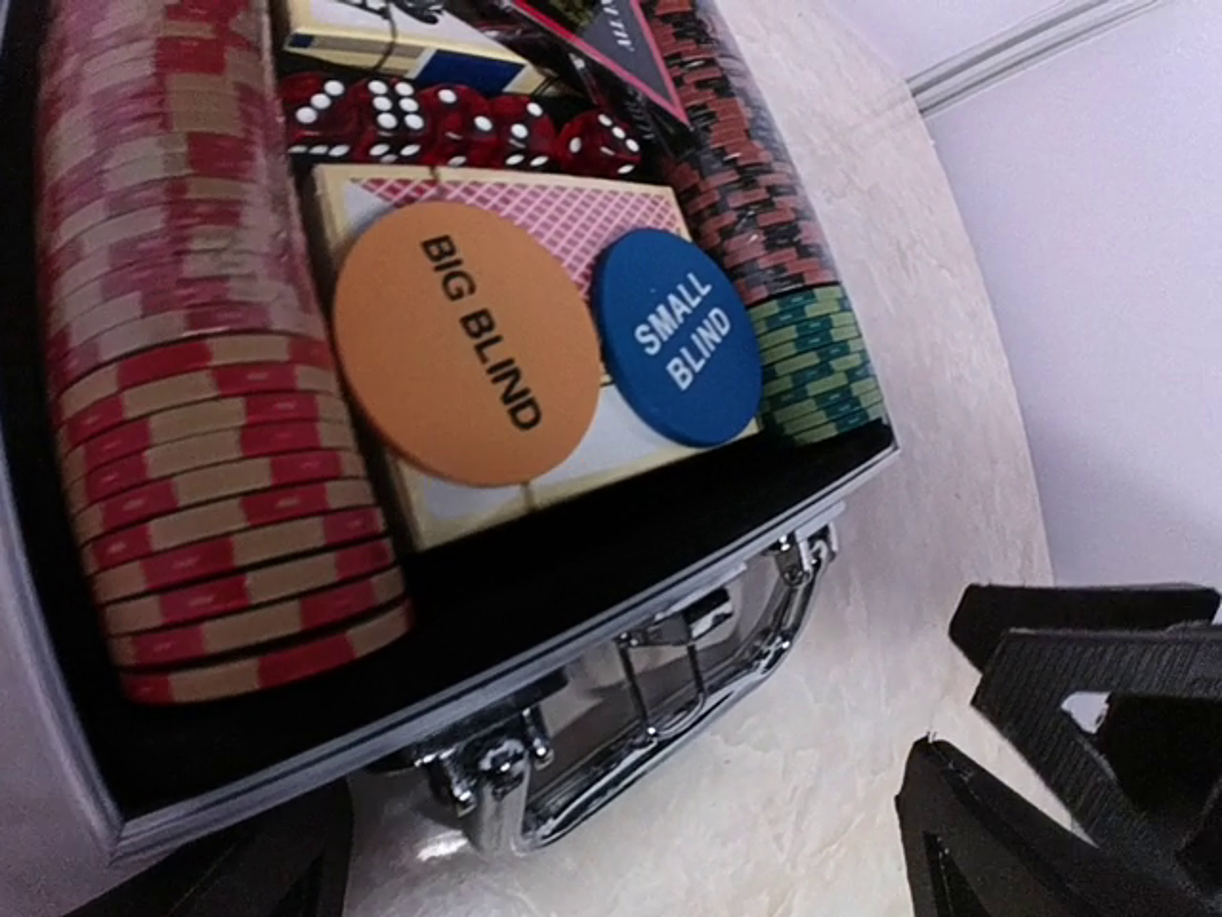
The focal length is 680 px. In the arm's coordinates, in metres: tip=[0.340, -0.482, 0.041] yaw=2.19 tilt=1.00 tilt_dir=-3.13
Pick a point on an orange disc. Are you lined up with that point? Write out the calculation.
Orange disc: pixel (464, 325)
Where the gripper would land if lowered straight down: (499, 768)
Gap right in the picture ≈ -0.027 m
Gap up in the picture ≈ 0.071 m
Picture right, in the arm's axes = (cos(yaw), sin(yaw)) = (cos(2.19), sin(2.19)) = (-0.580, 0.814)
Picture up, in the arm's axes = (-sin(yaw), cos(yaw)) = (-0.814, -0.580)
Move = gap right × picture right + gap up × picture up = -0.027 × (-0.580, 0.814) + 0.071 × (-0.814, -0.580) = (-0.042, -0.063) m
New position = tip + move = (0.340, -0.482) + (-0.042, -0.063) = (0.298, -0.545) m
Length of the move = √((-0.042)² + (-0.063)²) = 0.076 m
Lined up (within 0.02 m)? 0.076 ≥ 0.02, so no
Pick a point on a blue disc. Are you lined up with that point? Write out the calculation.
Blue disc: pixel (680, 352)
Where the gripper would land if lowered straight down: (499, 768)
Gap right in the picture ≈ 0.022 m
Gap up in the picture ≈ 0.080 m
Picture right, in the arm's axes = (cos(yaw), sin(yaw)) = (cos(2.19), sin(2.19)) = (-0.580, 0.814)
Picture up, in the arm's axes = (-sin(yaw), cos(yaw)) = (-0.814, -0.580)
Move = gap right × picture right + gap up × picture up = 0.022 × (-0.580, 0.814) + 0.080 × (-0.814, -0.580) = (-0.078, -0.028) m
New position = tip + move = (0.340, -0.482) + (-0.078, -0.028) = (0.262, -0.510) m
Length of the move = √((-0.078)² + (-0.028)²) = 0.083 m
Lined up (within 0.02 m)? 0.083 ≥ 0.02, so no
